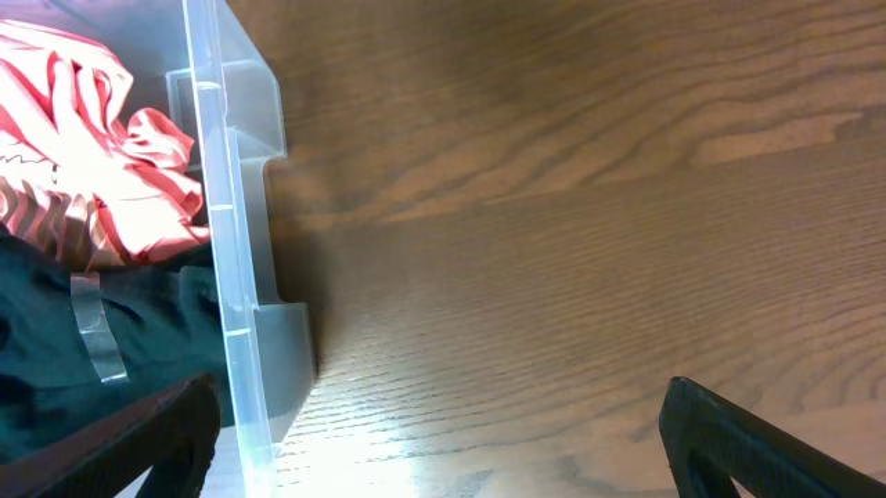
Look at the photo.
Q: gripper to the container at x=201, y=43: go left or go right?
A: left
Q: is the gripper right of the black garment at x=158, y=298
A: Yes
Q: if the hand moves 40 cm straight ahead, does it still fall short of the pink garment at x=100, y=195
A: No
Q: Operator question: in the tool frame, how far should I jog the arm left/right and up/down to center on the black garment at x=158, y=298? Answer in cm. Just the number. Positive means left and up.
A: 14.8, -5.0
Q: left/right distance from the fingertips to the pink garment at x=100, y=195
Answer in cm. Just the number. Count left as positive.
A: 19.5
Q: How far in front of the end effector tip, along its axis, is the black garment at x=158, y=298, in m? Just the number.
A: 0.129
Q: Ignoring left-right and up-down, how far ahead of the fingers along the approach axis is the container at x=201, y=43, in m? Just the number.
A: 0.132
